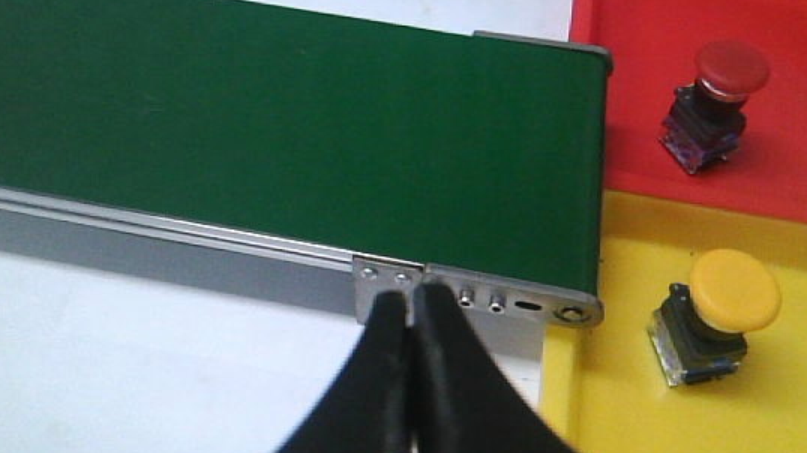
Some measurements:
If the gripper moved sideways into the yellow button @ column 735, row 293, which side of the gripper, left or right, would trail behind the contact, as the camera sees it? Answer: Left
When a scanner sweeps this picture from top to bottom, does it reach the red button @ column 732, row 68 later than the yellow button @ column 735, row 293? Answer: No
Would turning the camera to the right make the red button @ column 732, row 68 drift toward the edge of the frame? Answer: No
